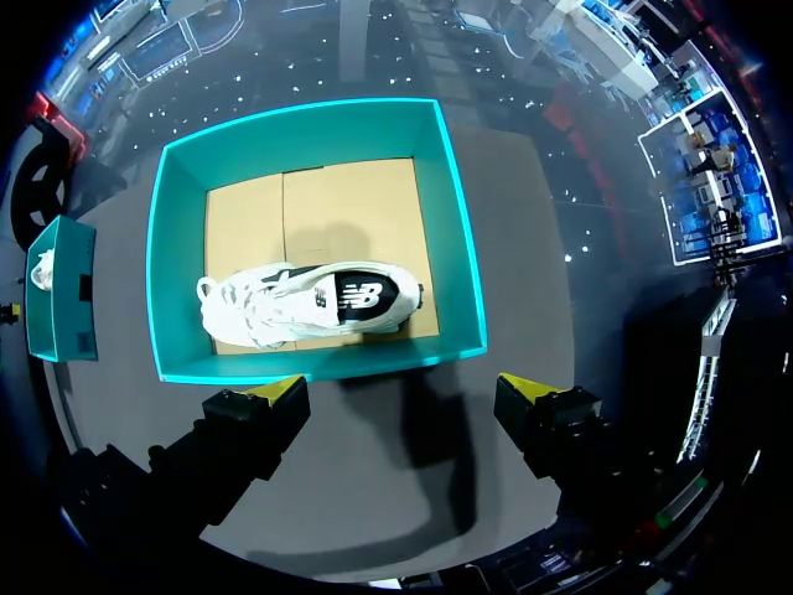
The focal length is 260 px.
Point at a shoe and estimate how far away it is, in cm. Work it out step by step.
Location: (274, 304)
Edge pixels: (306, 268), (315, 337)
Size in the image = √((315 - 306)² + (337 - 268)²) = 70 px
True size ≈ 7.5 cm
Distance = focal length · true size / size in the image = 260 · 7.5 / 70 = 27.9 cm
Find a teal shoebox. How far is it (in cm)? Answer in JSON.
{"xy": [315, 135], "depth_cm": 29.4}
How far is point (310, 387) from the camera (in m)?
0.347
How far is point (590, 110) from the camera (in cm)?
53.8
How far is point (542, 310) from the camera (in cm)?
42.3
